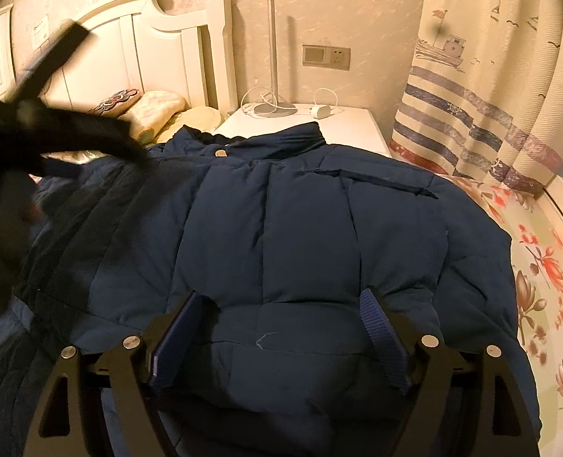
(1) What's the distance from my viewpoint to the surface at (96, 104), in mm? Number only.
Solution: 876
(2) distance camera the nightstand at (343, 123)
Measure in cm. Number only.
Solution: 69.9
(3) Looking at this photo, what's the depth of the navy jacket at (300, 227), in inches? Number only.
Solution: 5.1
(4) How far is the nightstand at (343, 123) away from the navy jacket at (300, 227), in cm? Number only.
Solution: 68.4
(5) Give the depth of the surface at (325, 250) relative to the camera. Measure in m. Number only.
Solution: 0.121
